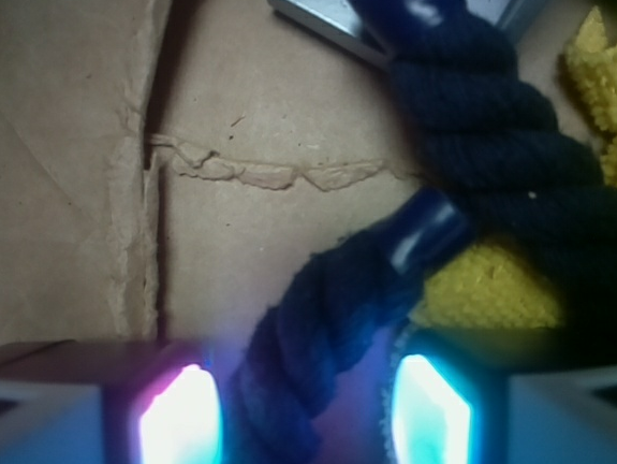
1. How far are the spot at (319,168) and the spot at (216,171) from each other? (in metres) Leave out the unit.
0.019
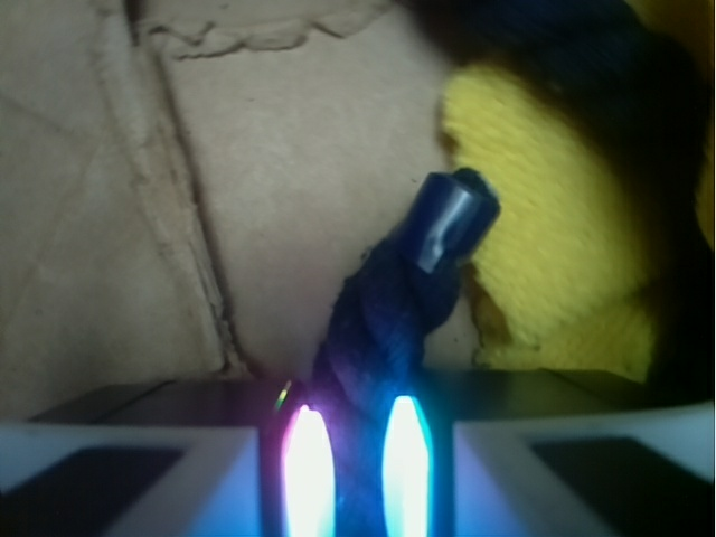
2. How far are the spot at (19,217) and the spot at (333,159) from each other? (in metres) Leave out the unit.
0.057
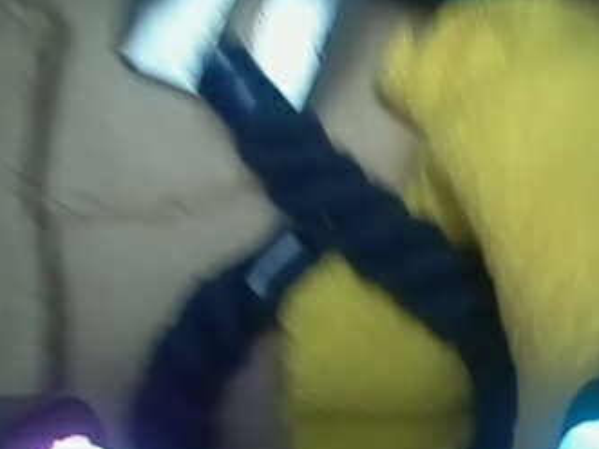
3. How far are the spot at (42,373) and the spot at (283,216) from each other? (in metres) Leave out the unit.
0.060
